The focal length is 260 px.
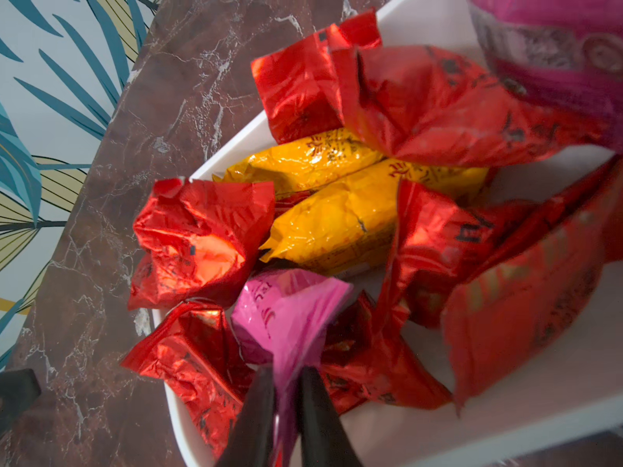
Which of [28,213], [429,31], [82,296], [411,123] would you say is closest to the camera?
[411,123]

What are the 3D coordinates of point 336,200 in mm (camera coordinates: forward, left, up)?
(120, -11, 14)

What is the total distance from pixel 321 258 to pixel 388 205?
3.7cm

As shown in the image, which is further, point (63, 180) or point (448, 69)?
point (63, 180)

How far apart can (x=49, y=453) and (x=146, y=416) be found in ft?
0.504

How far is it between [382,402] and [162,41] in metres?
0.449

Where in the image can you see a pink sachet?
[282,315]

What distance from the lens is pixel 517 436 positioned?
0.084 m

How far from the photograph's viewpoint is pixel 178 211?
11.3 centimetres

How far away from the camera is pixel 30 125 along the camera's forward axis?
32.4cm

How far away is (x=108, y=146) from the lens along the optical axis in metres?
0.336

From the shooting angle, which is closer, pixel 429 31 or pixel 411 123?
pixel 411 123

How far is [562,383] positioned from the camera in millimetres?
92

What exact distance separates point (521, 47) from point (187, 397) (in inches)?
6.92

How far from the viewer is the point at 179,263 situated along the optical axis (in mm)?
118

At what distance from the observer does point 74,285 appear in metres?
0.298

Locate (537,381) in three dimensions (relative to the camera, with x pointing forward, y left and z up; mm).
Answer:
(97, -76, -47)

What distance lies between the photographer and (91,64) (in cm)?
36.4
